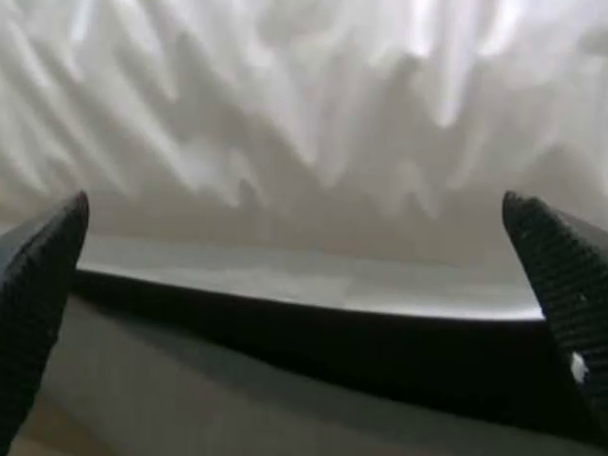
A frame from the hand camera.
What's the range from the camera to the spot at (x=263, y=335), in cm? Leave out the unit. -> 44.1
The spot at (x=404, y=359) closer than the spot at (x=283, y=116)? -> Nope.
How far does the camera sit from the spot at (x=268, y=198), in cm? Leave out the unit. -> 36.0
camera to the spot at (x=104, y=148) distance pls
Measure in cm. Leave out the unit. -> 39.3
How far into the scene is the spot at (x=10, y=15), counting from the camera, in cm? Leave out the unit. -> 41.1
